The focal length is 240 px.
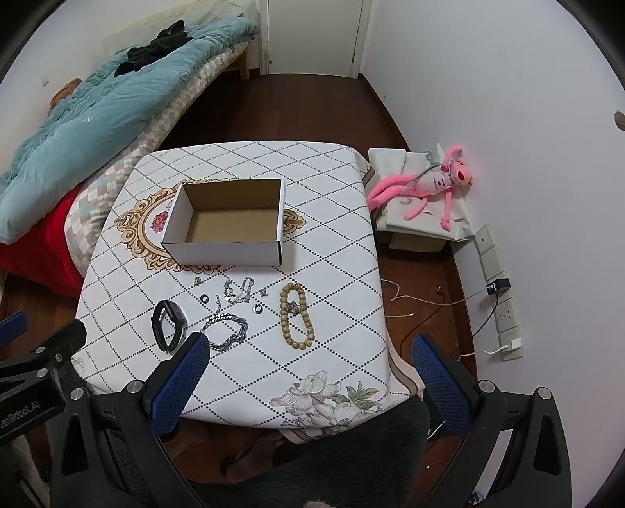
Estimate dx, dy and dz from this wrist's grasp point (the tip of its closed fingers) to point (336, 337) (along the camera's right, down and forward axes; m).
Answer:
(0.035, 0.065, 0.198)

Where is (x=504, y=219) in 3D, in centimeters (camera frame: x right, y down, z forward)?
(58.3, -14.1, 54.5)

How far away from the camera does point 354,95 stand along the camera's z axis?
159.3 cm

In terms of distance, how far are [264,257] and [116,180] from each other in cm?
49.9

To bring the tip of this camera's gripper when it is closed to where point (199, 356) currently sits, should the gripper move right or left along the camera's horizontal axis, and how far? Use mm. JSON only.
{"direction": "left", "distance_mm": 51}

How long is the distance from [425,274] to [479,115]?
0.651 m

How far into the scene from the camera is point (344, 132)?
129.2cm

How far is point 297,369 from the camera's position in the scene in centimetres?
30.4

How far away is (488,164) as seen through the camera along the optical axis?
57.3 centimetres

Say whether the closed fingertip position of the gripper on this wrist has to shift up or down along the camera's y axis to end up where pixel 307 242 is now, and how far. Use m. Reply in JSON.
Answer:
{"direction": "up", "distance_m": 0.074}

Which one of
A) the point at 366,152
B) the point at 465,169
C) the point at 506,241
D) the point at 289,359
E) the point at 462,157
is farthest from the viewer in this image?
the point at 366,152

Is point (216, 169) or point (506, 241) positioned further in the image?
point (506, 241)

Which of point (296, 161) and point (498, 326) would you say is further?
point (498, 326)

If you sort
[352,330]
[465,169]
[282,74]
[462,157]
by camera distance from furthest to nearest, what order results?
[282,74] → [462,157] → [465,169] → [352,330]

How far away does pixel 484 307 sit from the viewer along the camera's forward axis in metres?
0.645

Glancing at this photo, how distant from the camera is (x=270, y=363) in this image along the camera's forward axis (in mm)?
305

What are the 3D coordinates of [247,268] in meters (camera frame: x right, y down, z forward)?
(-0.098, 0.005, 0.365)

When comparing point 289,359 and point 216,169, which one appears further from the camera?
point 216,169

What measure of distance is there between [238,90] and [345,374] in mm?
2114

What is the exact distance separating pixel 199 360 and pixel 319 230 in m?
0.335

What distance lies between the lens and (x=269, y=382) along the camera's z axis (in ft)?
0.961

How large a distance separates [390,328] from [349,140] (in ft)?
3.461

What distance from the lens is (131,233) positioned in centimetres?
37.9

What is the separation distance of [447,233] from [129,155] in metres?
1.034

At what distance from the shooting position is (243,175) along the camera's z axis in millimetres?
455

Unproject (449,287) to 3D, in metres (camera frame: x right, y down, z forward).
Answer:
(0.551, 0.085, 0.845)

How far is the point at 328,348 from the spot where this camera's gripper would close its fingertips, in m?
0.207
